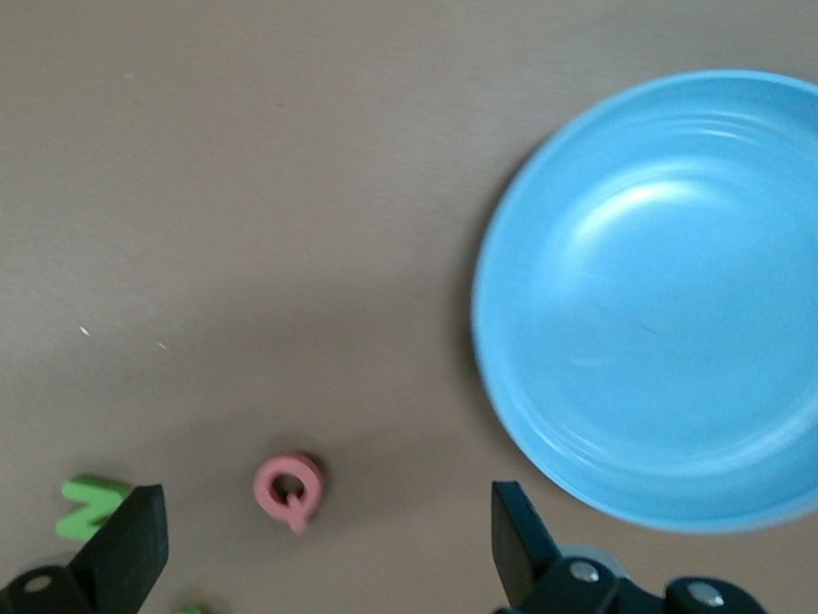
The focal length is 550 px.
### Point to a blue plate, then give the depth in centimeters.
[674, 307], 25.6 centimeters

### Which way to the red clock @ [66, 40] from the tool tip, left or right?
Not found

